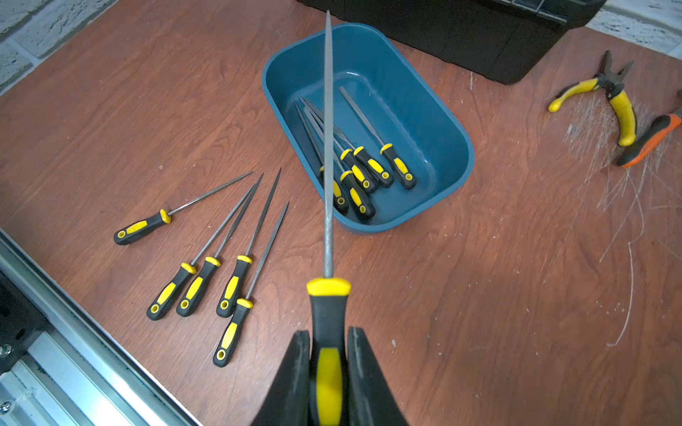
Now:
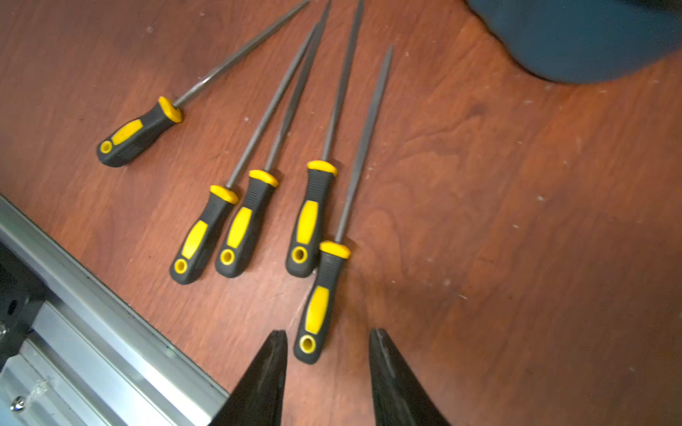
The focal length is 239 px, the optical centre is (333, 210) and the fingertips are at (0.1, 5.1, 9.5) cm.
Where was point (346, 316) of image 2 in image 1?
[246, 340]
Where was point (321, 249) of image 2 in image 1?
[237, 302]
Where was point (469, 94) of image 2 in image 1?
[319, 230]
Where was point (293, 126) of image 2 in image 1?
[234, 234]
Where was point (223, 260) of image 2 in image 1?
[182, 306]
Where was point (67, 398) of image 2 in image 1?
[44, 403]
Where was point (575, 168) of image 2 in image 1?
[358, 270]
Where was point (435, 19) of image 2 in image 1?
[309, 193]
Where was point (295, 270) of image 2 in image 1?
[221, 313]
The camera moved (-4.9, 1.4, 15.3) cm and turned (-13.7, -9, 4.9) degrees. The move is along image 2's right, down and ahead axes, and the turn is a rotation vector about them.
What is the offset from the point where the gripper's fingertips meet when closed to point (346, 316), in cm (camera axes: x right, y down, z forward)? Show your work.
Same point in image 1: (246, 340)
Lens distortion: small
Corrected for the turn = (246, 340) rotated by (13.7, 9, -4.9) degrees = (300, 274)
Parallax in x = 300 - 346 = -46 px
Pixels from centre = 300 - 333 = -33 px
Depth = (focal length * move right - pixels from centre * move ahead) / parallax = (239 * (-4.9) - (-33) * 15.3) / (-46) = (-1171.1 - (-504.9)) / (-46) = -666.2 / (-46) = 14.5 cm
Right of the camera ~ 0.8 cm
Down from the camera ~ 6.0 cm
From the fingertips = (right, down, depth) - fingertips = (0.8, 6.0, 14.5) - (0.1, 5.1, 9.5) = (0.7, 0.9, 5.0) cm
Between the fingers? no
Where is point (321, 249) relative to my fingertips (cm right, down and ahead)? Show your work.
Same point in image 1: (237, 302)
Lens distortion: small, but non-square pixels can throw off triangulation
Estimated depth ~ 13.2 cm
Right of the camera ~ -0.7 cm
Down from the camera ~ 2.0 cm
From the fingertips = (right, down, depth) - fingertips = (-0.7, 2.0, 13.2) - (0.1, 5.1, 9.5) = (-0.8, -3.1, 3.7) cm
Between the fingers? no
